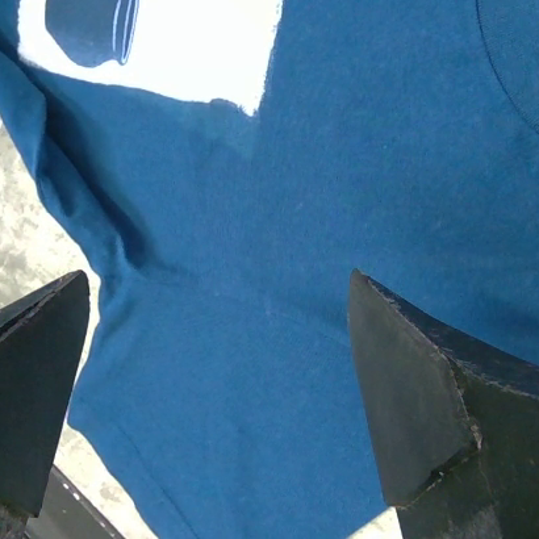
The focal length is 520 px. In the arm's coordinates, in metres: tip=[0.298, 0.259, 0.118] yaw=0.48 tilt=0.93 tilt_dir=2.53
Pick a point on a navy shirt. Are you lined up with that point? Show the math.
Navy shirt: pixel (257, 104)
Spot straight below the gripper: (343, 246)
Gap right in the image ~ -0.045 m
Gap up in the image ~ 0.066 m
Image right, in the arm's axes = (cos(yaw), sin(yaw)) = (cos(0.48), sin(0.48)) = (0.887, 0.462)
Image up, in the arm's axes = (-sin(yaw), cos(yaw)) = (-0.462, 0.887)
Move = gap right * image right + gap up * image up = -0.045 * (0.887, 0.462) + 0.066 * (-0.462, 0.887) = (-0.070, 0.038) m
Target = tip + move = (0.298, 0.259) + (-0.070, 0.038) = (0.228, 0.297) m
Distance to move = sqrt((-0.070)**2 + 0.038**2) = 0.080 m
Lined up (within 0.02 m)? 0.080 >= 0.02, so no
